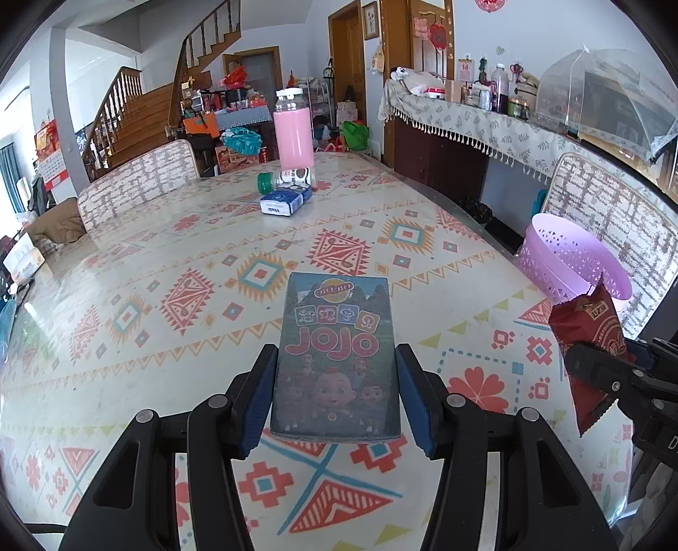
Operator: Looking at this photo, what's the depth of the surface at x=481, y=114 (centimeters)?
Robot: 85.8
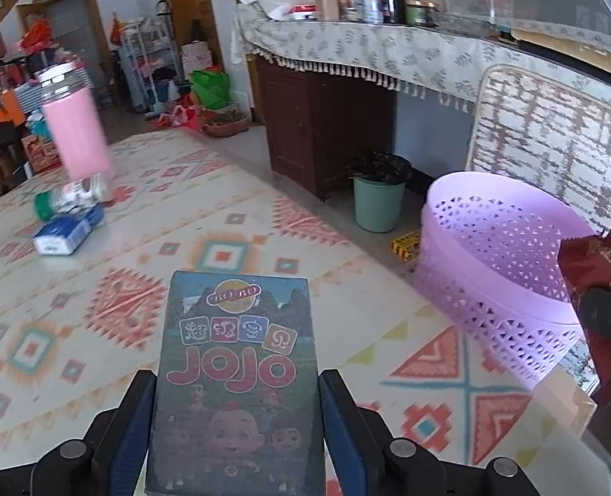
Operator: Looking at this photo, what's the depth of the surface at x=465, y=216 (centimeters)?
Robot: 40.6
